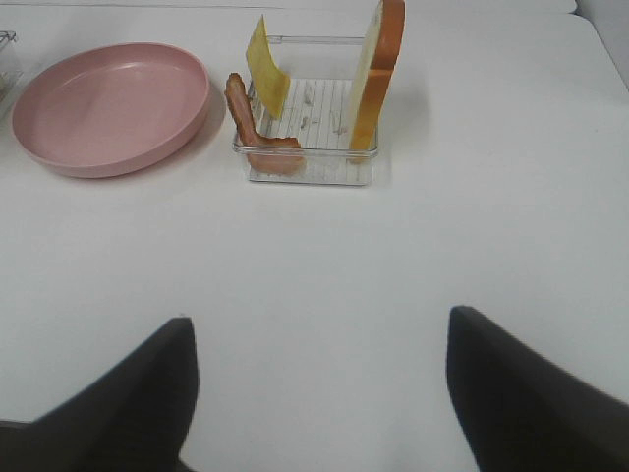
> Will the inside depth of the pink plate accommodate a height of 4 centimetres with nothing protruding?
no
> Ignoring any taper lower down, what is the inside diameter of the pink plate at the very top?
about 20 centimetres
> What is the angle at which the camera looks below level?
about 53°
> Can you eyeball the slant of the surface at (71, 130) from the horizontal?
about 1°
